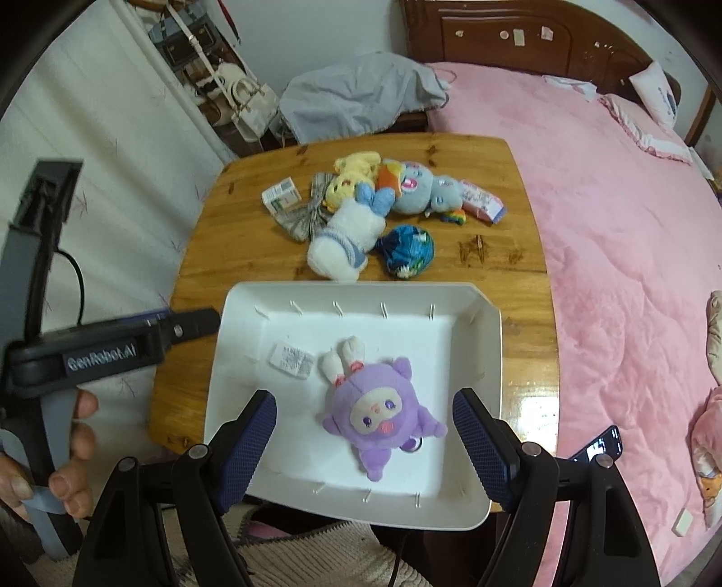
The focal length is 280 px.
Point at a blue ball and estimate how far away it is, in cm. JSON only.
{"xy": [407, 249], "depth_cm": 35.1}
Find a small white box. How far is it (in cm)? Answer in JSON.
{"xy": [291, 362], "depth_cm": 34.3}
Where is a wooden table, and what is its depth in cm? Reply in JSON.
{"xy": [233, 235], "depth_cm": 40.6}
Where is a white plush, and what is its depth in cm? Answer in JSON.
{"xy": [344, 244], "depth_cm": 34.5}
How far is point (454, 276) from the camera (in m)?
0.365
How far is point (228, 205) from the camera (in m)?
0.426
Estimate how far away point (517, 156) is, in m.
0.555
